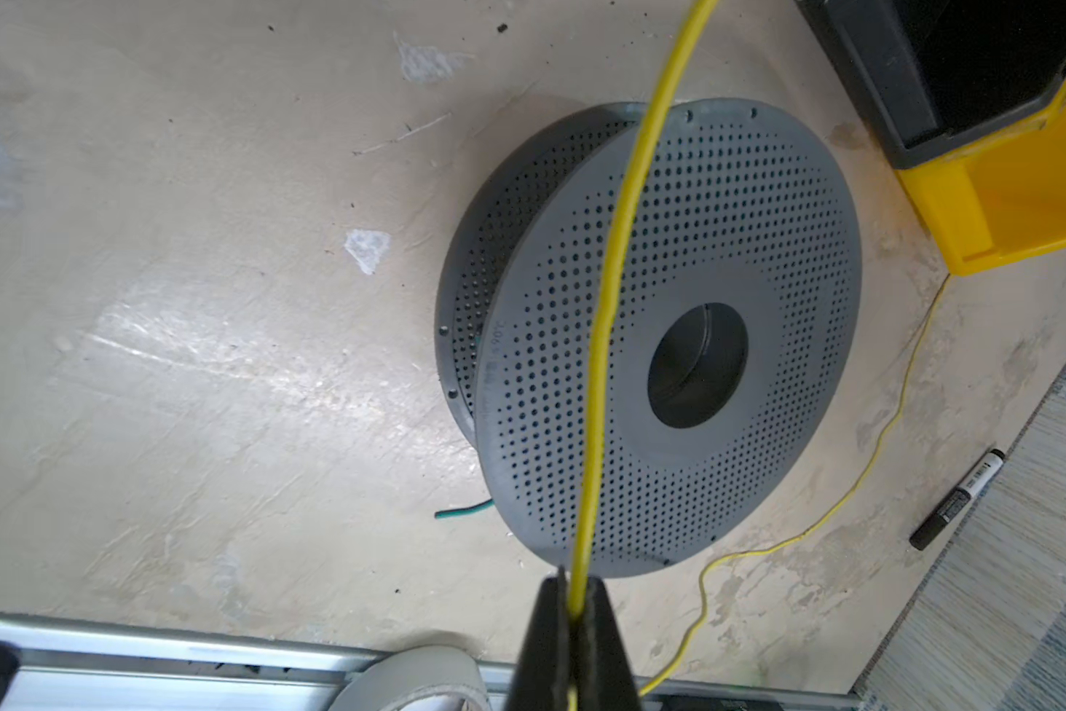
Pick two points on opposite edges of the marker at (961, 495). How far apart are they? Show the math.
Actual size ~ 14.7 cm
Edge pixels: (912, 545), (1003, 453)
Size in pixels = sqrt((1003 - 912)**2 + (545 - 453)**2) = 129 px
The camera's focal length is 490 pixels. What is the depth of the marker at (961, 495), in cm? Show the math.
Distance from the camera = focal length * actual size / size in pixels = 490 * 14.7 / 129 = 55.8 cm
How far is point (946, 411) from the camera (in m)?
0.48
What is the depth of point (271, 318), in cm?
19.0
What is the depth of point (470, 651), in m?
0.29
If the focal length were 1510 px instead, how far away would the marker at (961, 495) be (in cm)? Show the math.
Distance from the camera = focal length * actual size / size in pixels = 1510 * 14.7 / 129 = 172.1 cm
